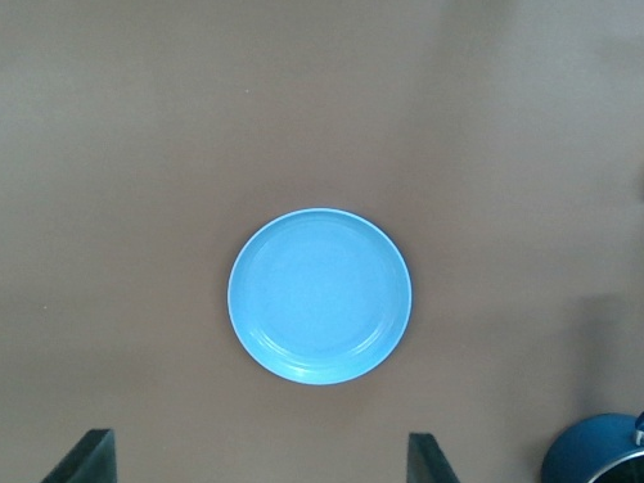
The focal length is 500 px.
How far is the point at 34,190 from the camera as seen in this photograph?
0.532 meters

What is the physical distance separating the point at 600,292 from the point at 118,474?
0.613 metres

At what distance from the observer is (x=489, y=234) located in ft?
1.819

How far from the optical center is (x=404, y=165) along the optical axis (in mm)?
539

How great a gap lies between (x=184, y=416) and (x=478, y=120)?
0.474m

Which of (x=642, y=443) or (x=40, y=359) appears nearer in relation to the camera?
(x=642, y=443)

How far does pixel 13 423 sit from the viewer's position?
1.896ft

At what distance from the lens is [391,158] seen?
0.538 m

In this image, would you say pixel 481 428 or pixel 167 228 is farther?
pixel 481 428

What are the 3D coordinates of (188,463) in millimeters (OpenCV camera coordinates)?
(-165, 274, 593)

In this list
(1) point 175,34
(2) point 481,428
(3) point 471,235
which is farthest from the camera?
(2) point 481,428

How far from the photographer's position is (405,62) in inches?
20.54

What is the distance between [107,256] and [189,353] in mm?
145

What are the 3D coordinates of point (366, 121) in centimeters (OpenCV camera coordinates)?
(4.7, -12.5, 53.0)

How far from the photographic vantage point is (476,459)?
602mm

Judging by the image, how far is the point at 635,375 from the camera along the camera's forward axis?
587mm

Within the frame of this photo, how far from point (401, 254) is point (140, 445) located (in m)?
0.390

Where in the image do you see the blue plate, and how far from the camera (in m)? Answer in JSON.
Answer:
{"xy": [320, 296], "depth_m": 0.556}
